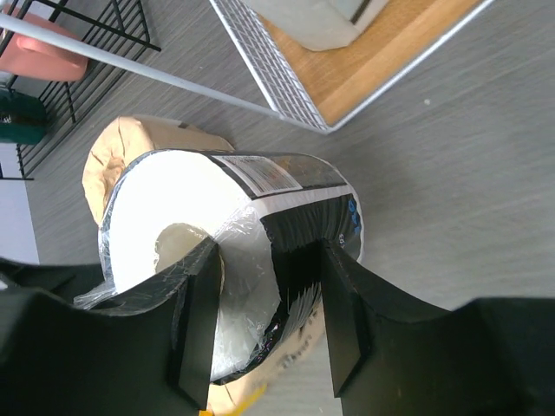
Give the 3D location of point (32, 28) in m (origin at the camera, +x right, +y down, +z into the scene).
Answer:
(-0.081, -0.059, 0.111)

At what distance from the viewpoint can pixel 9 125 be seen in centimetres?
51.9

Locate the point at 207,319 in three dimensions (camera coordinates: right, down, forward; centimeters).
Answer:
(-2.3, 3.7, 11.2)

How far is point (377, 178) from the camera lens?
0.28 m

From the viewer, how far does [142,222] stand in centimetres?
14.9

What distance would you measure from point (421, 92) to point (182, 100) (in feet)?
0.88

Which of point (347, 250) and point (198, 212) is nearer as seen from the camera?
point (198, 212)

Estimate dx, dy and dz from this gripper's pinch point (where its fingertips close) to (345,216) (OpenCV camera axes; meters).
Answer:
(0.037, -0.014, 0.025)

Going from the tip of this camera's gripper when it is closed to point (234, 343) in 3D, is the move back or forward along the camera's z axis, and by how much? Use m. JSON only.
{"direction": "back", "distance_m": 0.021}

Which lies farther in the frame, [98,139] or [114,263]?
[98,139]

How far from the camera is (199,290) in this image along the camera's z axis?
0.10 m

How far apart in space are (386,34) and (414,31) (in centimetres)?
2.1

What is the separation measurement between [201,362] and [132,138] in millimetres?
223

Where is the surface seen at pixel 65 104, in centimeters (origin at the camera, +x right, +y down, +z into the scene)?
(-34.9, -16.9, 55.0)

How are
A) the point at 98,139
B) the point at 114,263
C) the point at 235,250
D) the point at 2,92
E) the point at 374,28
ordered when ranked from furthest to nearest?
the point at 2,92
the point at 98,139
the point at 374,28
the point at 114,263
the point at 235,250

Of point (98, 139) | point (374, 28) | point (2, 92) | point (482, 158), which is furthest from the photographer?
point (2, 92)

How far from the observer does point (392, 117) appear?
10.51 inches

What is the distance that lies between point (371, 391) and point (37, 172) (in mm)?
740

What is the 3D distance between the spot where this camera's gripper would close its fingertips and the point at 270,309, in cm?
3.5

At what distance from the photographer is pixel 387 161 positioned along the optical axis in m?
0.27

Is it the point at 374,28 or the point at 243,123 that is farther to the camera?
the point at 243,123

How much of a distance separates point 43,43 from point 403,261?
0.48 metres

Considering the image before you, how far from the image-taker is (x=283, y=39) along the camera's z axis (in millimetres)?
306

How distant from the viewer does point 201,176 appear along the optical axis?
130 millimetres

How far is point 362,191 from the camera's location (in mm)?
283

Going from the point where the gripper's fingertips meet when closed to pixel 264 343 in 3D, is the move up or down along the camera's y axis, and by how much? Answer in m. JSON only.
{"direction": "down", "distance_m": 0.031}

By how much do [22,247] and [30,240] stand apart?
0.059 ft
